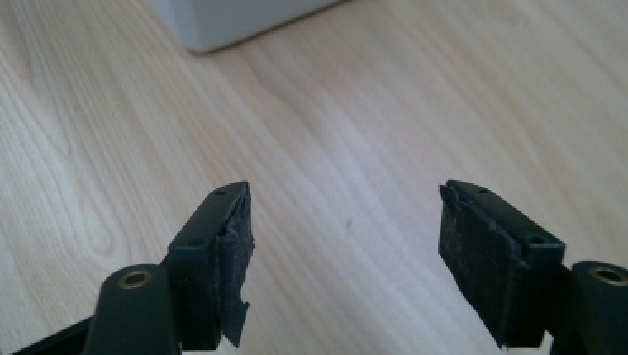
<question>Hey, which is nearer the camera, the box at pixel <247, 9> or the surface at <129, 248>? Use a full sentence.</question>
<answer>Comparing the box at pixel <247, 9> with the surface at <129, 248>, the nearer to the camera is the surface at <129, 248>.</answer>
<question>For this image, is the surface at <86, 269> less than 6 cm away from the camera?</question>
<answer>No</answer>
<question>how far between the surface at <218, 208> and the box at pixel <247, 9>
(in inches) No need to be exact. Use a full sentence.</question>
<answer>distance from the surface at <218, 208> to the box at pixel <247, 9> is roughly 6 in</answer>
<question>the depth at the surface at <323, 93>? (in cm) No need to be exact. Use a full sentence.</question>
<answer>From the viewpoint of this photo, the surface at <323, 93> is 21 cm away.</answer>
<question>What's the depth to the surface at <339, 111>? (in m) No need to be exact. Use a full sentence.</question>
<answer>The surface at <339, 111> appears at a camera distance of 0.21 m.</answer>
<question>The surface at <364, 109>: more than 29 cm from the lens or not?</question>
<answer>No</answer>
